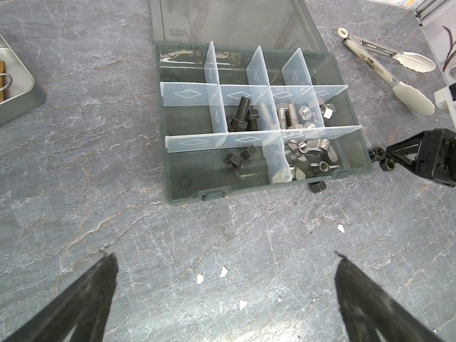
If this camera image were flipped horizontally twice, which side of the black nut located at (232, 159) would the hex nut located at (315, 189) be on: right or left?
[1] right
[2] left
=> [1] right
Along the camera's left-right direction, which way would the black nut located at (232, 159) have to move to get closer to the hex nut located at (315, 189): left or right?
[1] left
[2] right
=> [2] right
